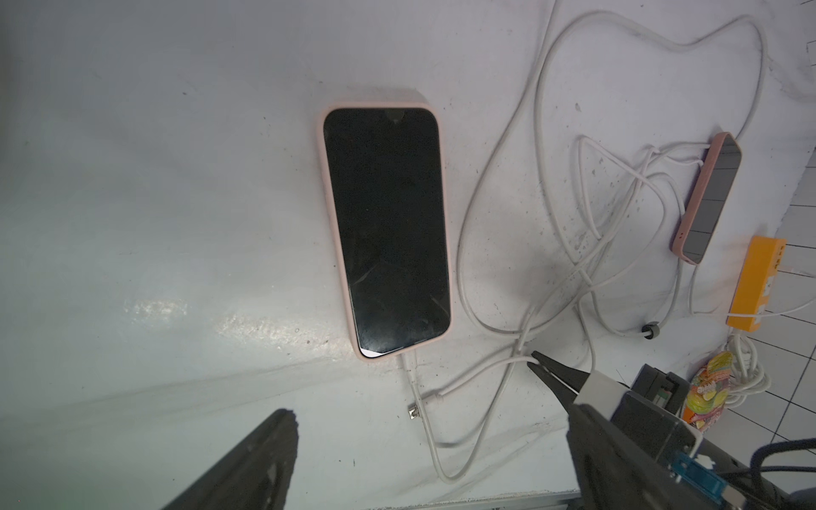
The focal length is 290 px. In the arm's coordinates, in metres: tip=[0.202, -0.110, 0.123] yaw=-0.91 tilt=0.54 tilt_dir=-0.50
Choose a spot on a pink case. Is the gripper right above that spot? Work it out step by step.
Pink case: pixel (366, 103)
Going straight down, the gripper lands at: (345, 304)
Offset right in the picture ≈ 0.020 m
Offset up in the picture ≈ 0.109 m
Picture right, in the arm's axes = (cos(yaw), sin(yaw)) = (cos(-0.91), sin(-0.91)) = (0.614, -0.790)
Picture up, in the arm's axes = (-sin(yaw), cos(yaw)) = (0.790, 0.614)
Move = offset right × picture right + offset up × picture up = 0.020 × (0.614, -0.790) + 0.109 × (0.790, 0.614) = (0.098, 0.051) m
Target = tip + move = (0.202, -0.110) + (0.098, 0.051) = (0.300, -0.059) m
Distance to move = √(0.098² + 0.051²) = 0.110 m
Lined up (within 0.02 m)? 0.110 ≥ 0.02, so no
